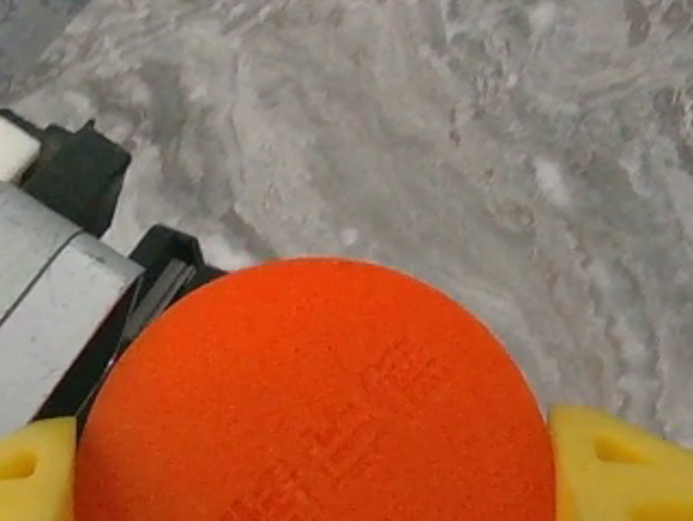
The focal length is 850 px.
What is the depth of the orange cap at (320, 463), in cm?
8.1
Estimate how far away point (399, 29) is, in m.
0.54
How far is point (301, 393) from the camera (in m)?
0.08
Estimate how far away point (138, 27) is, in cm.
67.1
